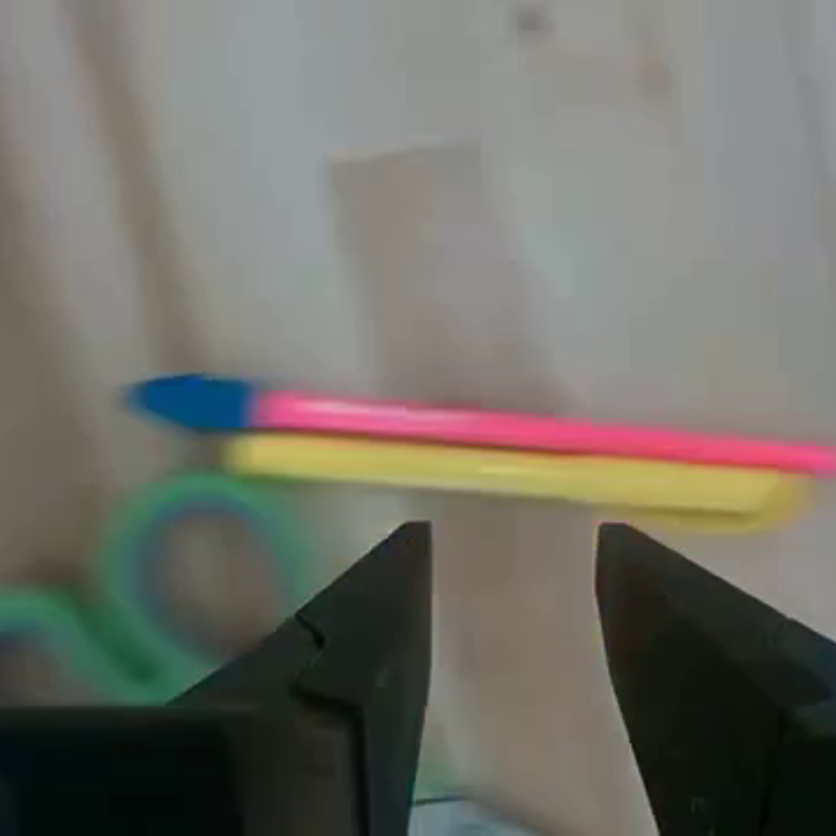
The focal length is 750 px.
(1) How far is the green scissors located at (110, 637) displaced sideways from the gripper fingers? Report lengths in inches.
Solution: 3.2 inches to the left, approximately.
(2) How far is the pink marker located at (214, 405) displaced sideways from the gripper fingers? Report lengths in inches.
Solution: 2.3 inches to the left, approximately.
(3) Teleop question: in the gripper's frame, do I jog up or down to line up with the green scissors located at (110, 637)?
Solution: It's down.
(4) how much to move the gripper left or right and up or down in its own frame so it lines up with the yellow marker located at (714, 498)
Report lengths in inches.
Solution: The gripper should go 2.2 inches to the right and 1.0 inches down.
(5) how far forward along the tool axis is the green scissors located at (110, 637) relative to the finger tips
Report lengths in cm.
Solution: About 3.5 centimetres along the axis.
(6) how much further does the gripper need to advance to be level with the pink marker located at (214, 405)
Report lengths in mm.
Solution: Roughly 54 millimetres.
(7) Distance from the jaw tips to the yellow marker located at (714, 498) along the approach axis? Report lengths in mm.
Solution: Looks like 71 millimetres.
